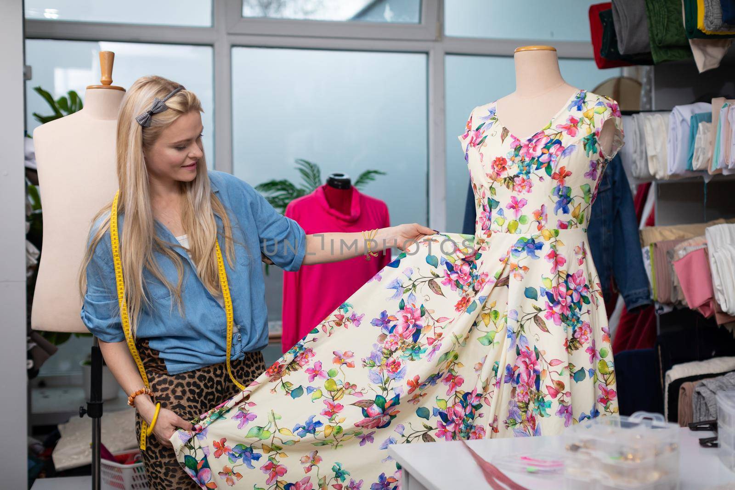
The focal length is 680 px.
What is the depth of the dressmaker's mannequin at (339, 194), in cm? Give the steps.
Edge pixels: (343, 173), (343, 214)
Actual size ≈ 18.8 cm
Apparent size = 214 - 173 = 41 px
Distance from the camera = focal length × actual size / apparent size = 680 × 18.8 / 41 = 311.8 cm
